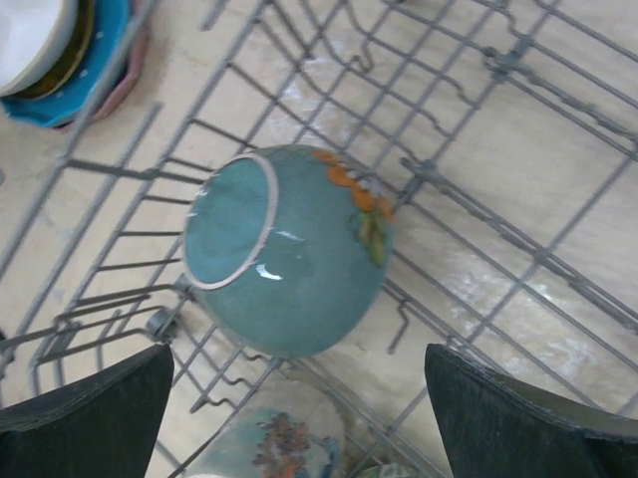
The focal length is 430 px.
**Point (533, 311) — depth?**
0.35 metres.

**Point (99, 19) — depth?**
0.42 metres.

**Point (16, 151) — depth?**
0.49 metres.

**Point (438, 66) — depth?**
0.37 metres.

